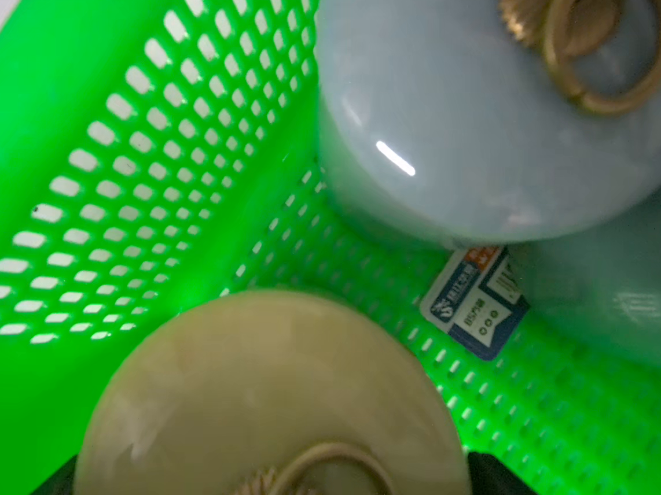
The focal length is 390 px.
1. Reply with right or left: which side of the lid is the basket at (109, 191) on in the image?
left
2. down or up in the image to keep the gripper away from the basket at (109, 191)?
down
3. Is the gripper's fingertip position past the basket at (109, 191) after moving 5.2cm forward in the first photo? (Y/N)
Y
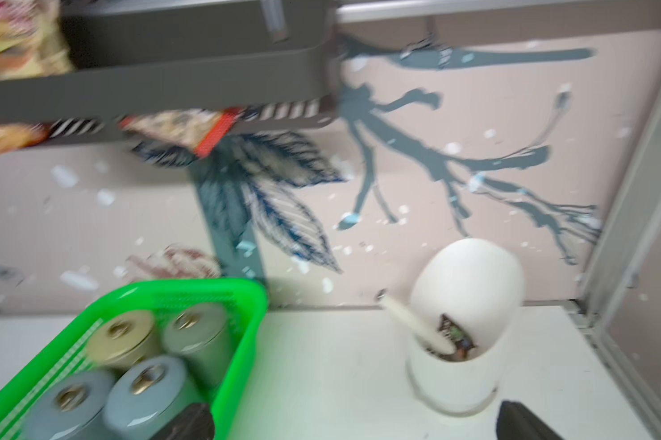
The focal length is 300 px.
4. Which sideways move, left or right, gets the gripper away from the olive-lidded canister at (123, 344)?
right
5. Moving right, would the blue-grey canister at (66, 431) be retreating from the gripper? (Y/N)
N
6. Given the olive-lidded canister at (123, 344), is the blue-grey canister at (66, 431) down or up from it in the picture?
down
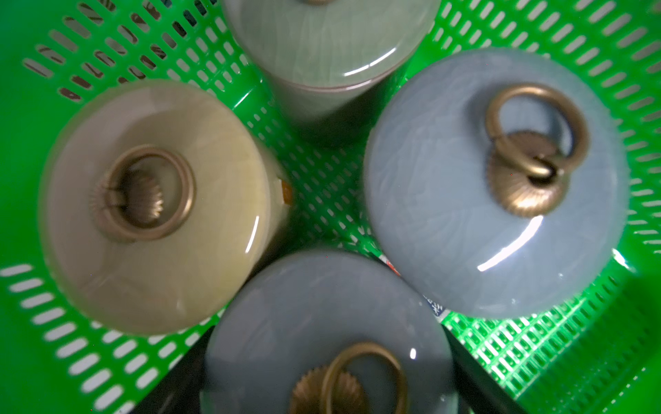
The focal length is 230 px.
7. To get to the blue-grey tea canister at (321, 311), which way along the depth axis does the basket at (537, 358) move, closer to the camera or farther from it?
closer
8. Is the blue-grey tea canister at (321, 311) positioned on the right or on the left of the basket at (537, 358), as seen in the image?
left
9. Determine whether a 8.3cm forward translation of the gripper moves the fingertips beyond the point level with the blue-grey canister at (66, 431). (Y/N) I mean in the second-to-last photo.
N
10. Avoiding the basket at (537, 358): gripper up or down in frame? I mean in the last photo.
up
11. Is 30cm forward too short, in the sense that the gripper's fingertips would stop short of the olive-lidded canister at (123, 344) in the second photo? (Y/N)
N
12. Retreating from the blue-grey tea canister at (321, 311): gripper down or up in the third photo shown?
down
